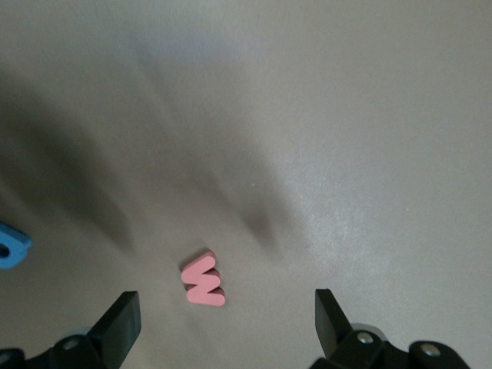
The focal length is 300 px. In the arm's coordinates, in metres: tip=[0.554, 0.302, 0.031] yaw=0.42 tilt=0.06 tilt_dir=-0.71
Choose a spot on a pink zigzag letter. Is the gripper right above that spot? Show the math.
Pink zigzag letter: at (201, 274)
Spot straight below the gripper: (229, 266)
Offset right in the picture ≈ -0.019 m
Offset up in the picture ≈ -0.003 m
Picture right, in the arm's axes = (cos(yaw), sin(yaw)) = (cos(0.42), sin(0.42)) = (0.913, 0.408)
Picture up, in the arm's axes = (-sin(yaw), cos(yaw)) = (-0.408, 0.913)
Move = offset right × picture right + offset up × picture up = -0.019 × (0.913, 0.408) + (-0.003) × (-0.408, 0.913) = (-0.016, -0.010) m
Target = tip + move = (0.554, 0.302) + (-0.016, -0.010) = (0.538, 0.292) m
Length of the move = √((-0.016)² + (-0.010)²) = 0.019 m
Lined up (within 0.02 m)? 0.019 < 0.02, so yes
